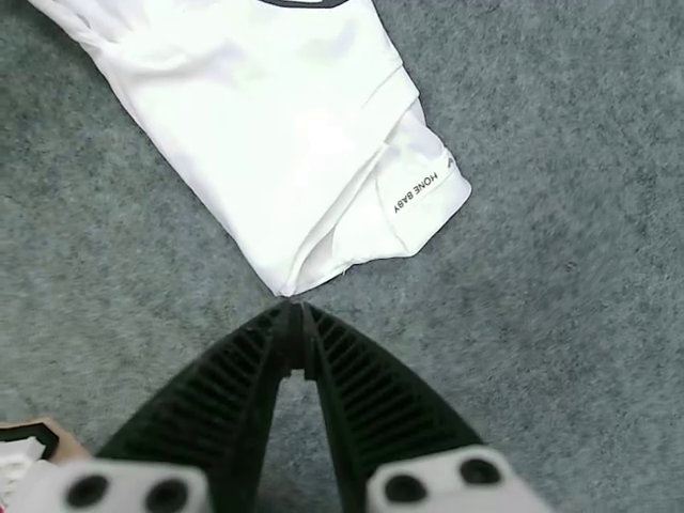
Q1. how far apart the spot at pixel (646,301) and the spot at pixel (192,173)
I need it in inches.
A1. 11.3 in

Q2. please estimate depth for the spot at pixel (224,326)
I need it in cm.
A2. 26.8 cm

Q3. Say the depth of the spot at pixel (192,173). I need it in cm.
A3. 24.0 cm

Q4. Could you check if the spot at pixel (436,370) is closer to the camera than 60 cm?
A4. Yes

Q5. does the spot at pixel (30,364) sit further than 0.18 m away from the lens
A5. Yes

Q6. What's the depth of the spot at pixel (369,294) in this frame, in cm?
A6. 27.7 cm

